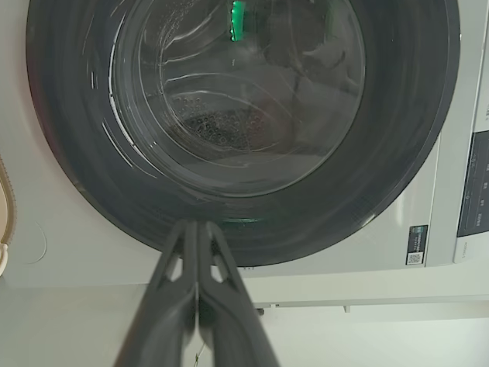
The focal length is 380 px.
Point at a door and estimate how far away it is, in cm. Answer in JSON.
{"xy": [242, 76], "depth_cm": 48.6}
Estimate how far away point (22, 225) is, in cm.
55.4
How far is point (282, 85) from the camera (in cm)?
47.9
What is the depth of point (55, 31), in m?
0.402
